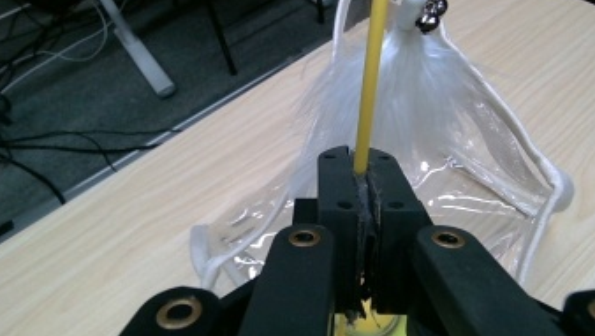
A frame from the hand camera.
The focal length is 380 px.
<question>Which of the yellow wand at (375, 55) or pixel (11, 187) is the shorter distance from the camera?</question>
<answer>The yellow wand at (375, 55)</answer>
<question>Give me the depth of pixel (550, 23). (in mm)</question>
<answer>483 mm</answer>
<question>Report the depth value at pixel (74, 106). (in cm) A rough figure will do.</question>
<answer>153 cm</answer>
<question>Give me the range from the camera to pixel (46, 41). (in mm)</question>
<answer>1795 mm</answer>
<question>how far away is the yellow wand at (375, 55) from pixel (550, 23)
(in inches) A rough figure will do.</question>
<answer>21 in</answer>
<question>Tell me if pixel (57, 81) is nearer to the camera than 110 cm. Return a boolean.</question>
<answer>False</answer>
